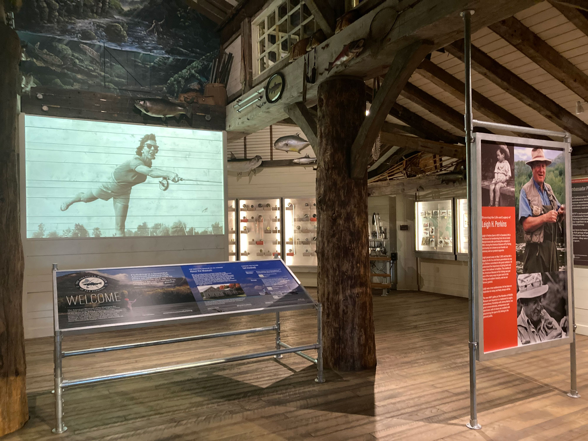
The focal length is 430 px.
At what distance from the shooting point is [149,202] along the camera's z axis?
6.88m

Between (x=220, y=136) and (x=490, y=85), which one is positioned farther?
(x=220, y=136)

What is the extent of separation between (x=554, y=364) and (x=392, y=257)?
5870 mm

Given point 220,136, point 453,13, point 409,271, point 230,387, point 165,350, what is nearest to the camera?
point 453,13

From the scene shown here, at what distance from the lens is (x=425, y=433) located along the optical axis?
304 cm

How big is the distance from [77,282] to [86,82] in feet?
23.6

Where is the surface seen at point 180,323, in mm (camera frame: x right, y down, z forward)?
(-1874, 1700, 7066)

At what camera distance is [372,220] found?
428 inches

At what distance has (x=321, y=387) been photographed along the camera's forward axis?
397cm

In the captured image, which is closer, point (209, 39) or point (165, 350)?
point (165, 350)

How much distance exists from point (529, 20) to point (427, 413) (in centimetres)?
377

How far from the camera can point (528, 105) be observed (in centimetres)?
524

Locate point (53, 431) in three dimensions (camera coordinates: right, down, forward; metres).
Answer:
(-1.77, 1.56, 3.17)

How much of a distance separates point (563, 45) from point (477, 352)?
3.36m

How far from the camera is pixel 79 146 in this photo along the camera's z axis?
6.43 meters

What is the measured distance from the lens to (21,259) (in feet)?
10.9

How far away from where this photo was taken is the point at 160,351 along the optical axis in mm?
5301

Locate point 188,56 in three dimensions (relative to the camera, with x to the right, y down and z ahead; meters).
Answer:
(-2.07, -3.21, 8.44)

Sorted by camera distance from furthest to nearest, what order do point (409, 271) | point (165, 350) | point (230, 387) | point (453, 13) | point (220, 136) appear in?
point (409, 271), point (220, 136), point (165, 350), point (230, 387), point (453, 13)

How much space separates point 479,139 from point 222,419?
2.87 meters

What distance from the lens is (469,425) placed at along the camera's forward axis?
3129 millimetres

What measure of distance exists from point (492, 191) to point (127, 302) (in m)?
3.02

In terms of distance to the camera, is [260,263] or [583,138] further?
[583,138]
